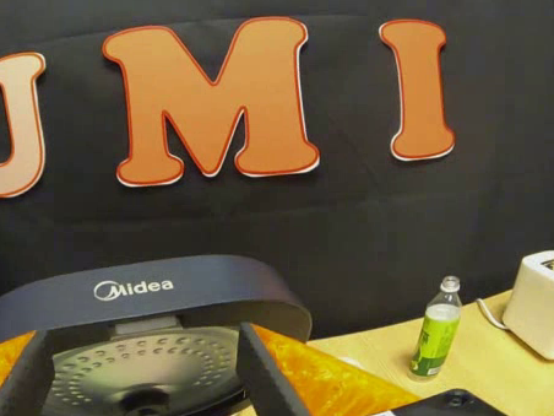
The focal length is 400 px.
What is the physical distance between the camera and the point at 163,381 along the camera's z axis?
244 mm

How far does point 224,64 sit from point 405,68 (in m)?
0.333

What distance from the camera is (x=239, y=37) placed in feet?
1.901

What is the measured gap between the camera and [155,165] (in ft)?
2.024

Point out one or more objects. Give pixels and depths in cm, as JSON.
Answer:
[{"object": "rice cooker", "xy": [142, 298], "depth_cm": 16.5}]

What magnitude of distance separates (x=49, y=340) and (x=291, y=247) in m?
0.576

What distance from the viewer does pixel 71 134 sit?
58.7 centimetres

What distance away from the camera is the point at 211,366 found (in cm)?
24.9

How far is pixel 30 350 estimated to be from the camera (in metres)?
0.114

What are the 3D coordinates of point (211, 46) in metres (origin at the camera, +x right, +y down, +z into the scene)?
(-0.091, -0.293, 0.576)

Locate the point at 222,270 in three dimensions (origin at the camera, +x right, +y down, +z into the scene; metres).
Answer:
(-0.026, 0.036, 0.194)

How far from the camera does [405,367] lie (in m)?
0.621

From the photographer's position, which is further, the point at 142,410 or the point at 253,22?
the point at 253,22

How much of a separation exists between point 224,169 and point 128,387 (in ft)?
1.514

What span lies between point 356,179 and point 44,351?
0.619 metres

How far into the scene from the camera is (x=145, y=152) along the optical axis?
608 mm

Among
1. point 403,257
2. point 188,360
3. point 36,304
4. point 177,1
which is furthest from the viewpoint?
point 403,257

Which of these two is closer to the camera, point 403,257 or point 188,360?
point 188,360
